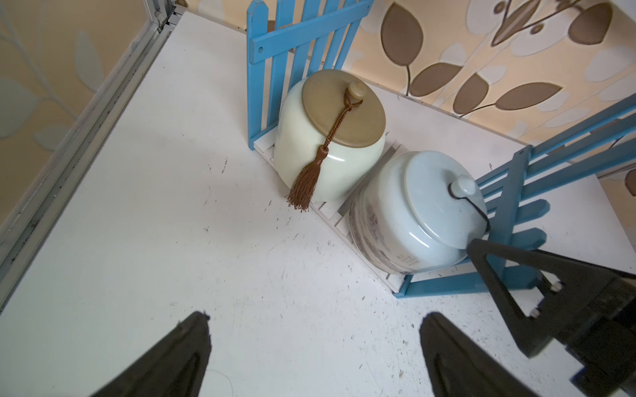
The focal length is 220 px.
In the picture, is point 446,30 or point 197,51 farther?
point 446,30

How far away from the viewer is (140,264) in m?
0.23

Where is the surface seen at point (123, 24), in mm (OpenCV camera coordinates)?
(-298, -250, 340)

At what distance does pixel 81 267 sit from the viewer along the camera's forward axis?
8.47 inches

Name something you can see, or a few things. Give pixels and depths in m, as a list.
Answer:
- brown tassel (307,183): 0.243 m

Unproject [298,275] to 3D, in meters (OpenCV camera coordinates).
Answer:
(-0.024, 0.091, 0.275)

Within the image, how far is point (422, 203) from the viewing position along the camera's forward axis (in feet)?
0.68

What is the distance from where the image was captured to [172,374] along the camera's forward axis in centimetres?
7.2

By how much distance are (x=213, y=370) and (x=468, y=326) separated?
1.116 feet

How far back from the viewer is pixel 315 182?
0.24 metres

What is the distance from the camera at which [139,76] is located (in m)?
0.33

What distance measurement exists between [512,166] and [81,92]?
0.56m

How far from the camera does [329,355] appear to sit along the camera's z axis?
0.830 feet

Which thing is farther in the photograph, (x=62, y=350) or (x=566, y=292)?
(x=62, y=350)

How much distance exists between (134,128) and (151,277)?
0.582 ft

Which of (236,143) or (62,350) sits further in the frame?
(236,143)

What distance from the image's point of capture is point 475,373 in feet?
0.21

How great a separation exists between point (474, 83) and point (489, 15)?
0.434 feet
